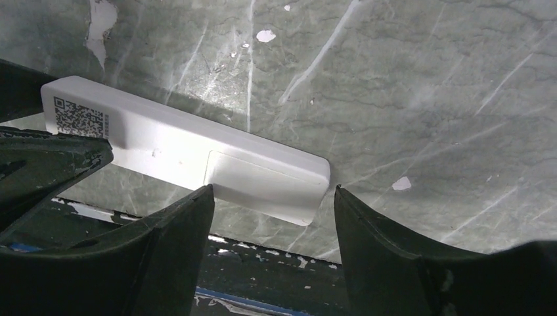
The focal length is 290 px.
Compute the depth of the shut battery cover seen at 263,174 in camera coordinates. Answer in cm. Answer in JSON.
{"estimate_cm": 14.3}
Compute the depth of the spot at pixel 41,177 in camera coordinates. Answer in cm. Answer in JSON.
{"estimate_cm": 11.5}
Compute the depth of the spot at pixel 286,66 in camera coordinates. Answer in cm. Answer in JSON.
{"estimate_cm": 13.6}
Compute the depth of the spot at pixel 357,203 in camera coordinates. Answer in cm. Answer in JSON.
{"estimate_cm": 11.6}
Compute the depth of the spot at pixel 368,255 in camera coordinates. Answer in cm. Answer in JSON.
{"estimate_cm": 8.9}
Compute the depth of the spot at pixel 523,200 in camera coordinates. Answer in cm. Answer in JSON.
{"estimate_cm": 15.3}
